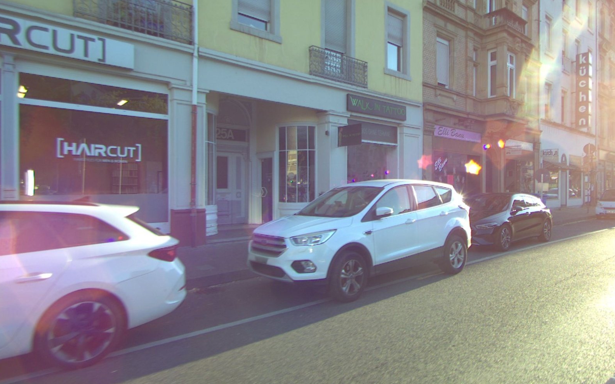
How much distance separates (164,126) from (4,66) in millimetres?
2957

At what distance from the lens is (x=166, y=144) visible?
29.3ft

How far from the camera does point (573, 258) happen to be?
7.94 meters

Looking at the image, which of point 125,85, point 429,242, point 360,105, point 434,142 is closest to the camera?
point 429,242

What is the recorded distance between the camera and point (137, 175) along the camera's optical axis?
1302 cm

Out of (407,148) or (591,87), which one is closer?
(407,148)

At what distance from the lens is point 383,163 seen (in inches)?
618

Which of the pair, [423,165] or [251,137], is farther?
[423,165]

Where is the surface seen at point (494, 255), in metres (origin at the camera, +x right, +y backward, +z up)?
(4.15, -8.53, -1.35)

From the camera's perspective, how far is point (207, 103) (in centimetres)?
984

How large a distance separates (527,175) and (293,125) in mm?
15708

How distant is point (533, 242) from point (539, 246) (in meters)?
0.98

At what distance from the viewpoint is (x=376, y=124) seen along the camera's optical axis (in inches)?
530

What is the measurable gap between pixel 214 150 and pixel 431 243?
22.0ft

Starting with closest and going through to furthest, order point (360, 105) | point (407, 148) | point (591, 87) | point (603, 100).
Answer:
point (360, 105) < point (407, 148) < point (591, 87) < point (603, 100)

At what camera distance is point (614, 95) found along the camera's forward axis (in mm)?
30966

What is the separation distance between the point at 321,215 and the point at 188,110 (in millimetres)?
4864

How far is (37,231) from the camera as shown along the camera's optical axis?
3376 mm

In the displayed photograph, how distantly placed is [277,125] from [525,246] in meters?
7.75

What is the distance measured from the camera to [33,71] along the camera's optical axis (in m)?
7.27

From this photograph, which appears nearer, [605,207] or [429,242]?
[429,242]

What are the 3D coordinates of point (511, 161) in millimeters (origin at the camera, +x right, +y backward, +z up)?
(12275, -23027, 1768)

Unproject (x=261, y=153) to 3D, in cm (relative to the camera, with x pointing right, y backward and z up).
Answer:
(-154, -1294, 125)
